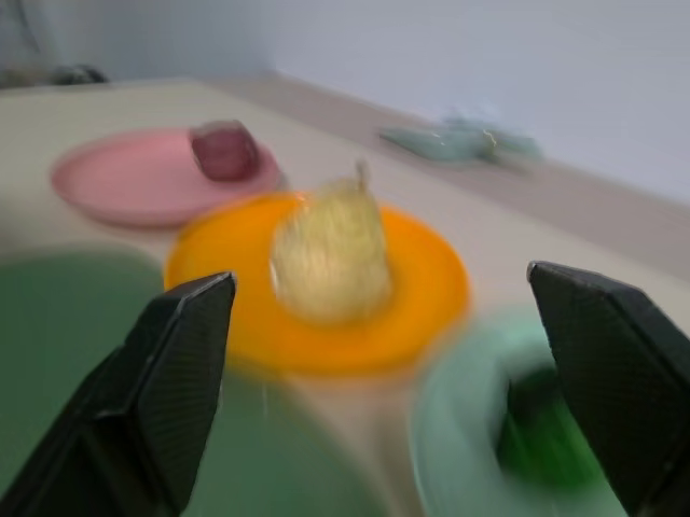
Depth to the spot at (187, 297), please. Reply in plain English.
75mm from the camera.
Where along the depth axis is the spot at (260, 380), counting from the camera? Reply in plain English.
I'd say 215mm.
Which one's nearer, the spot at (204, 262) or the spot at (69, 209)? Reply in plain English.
It's the spot at (204, 262).
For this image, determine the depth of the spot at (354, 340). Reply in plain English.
Around 239mm.
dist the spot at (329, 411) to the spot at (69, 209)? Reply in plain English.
That's roughly 281mm.
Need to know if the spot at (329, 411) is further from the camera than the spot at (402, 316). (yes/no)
No
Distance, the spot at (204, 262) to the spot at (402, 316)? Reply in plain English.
Around 138mm.
